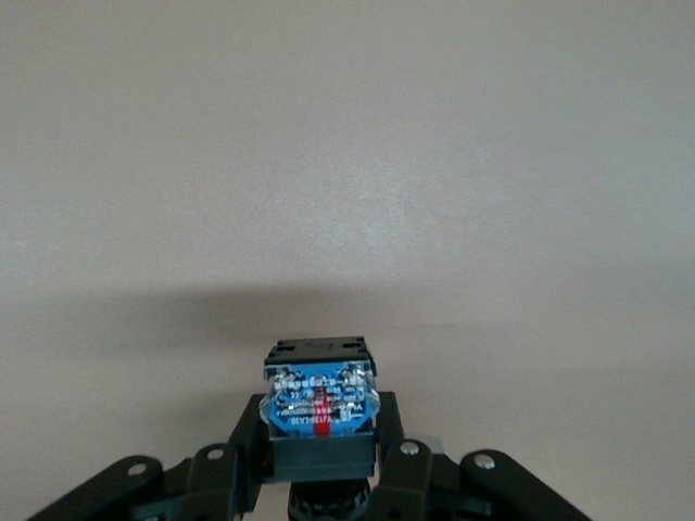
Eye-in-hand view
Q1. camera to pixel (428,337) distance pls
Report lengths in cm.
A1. Roughly 21.8 centimeters from the viewpoint.

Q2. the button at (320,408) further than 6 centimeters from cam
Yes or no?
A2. Yes

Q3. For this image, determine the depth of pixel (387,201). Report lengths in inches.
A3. 8.5 inches.

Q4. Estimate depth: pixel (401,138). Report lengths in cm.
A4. Roughly 21.6 centimeters from the viewpoint.

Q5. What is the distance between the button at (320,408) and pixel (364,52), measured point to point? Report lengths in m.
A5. Roughly 0.175 meters.

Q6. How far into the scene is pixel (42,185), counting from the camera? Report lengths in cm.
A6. Looks like 20.6 centimeters.

